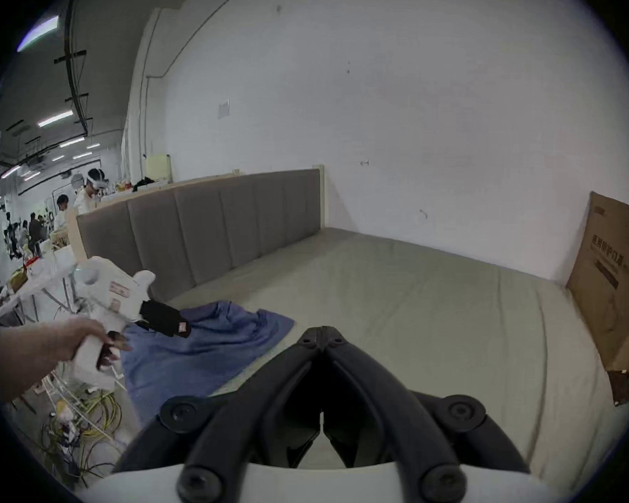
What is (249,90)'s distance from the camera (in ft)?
3.969

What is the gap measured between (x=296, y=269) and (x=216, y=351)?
43.1 centimetres

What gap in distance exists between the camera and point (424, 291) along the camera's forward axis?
588 mm

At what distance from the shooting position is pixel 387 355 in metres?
0.385

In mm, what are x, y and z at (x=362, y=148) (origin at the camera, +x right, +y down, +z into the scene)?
(249, -540, 951)

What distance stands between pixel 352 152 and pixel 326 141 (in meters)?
0.178

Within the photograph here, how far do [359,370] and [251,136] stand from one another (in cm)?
168.4

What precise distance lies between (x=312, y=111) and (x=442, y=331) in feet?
4.098

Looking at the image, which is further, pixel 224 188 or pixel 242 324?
pixel 224 188

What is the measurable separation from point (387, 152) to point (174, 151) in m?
3.105

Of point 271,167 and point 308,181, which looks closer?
point 308,181

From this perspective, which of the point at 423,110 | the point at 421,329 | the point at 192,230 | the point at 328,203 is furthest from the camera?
the point at 328,203

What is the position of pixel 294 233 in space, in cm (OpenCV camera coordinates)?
(-10.2, -9.0, 102.7)

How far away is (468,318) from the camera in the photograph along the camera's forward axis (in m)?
0.443

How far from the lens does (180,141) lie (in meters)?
2.168

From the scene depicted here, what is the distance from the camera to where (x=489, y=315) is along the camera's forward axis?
0.433 meters

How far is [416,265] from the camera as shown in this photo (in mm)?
749

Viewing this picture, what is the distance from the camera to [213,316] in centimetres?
49.8

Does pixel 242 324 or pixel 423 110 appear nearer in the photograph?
pixel 242 324

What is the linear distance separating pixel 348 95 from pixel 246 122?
893 mm

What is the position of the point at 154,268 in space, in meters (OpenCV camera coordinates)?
(-0.515, 0.058, 0.517)

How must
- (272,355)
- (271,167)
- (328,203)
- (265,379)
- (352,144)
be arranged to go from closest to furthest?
(265,379)
(272,355)
(352,144)
(328,203)
(271,167)

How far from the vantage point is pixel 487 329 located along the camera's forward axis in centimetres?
39.0
